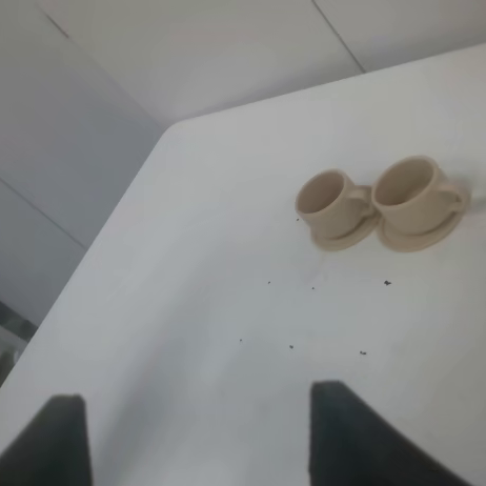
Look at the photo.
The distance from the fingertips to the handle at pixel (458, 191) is 44.5 cm.
